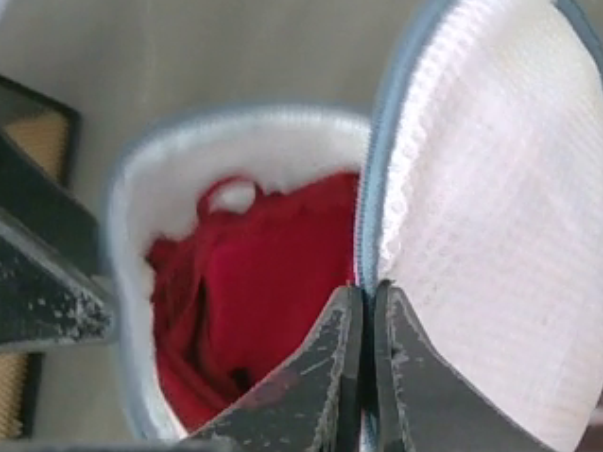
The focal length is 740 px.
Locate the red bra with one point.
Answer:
(250, 292)

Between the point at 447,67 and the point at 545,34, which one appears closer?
the point at 447,67

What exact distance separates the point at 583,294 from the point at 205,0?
0.385 metres

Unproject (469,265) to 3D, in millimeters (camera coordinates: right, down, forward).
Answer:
(38, 9, 164)

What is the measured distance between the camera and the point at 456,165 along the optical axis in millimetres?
162

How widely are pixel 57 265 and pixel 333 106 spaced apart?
8.76 inches

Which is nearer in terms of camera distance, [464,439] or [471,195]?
[464,439]

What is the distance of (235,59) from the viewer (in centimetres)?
47.6

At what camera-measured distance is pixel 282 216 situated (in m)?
0.296

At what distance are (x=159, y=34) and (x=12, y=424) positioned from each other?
274 mm

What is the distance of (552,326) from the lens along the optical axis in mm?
186

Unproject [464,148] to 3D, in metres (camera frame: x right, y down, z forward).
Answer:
(0.037, -0.018, 0.164)

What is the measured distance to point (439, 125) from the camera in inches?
6.26

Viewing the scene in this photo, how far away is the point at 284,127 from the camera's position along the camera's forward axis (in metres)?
0.301

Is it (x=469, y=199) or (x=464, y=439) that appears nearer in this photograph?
(x=464, y=439)

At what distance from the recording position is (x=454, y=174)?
16.1cm

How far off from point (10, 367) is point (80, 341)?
299 millimetres

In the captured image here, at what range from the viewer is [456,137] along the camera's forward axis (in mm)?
162
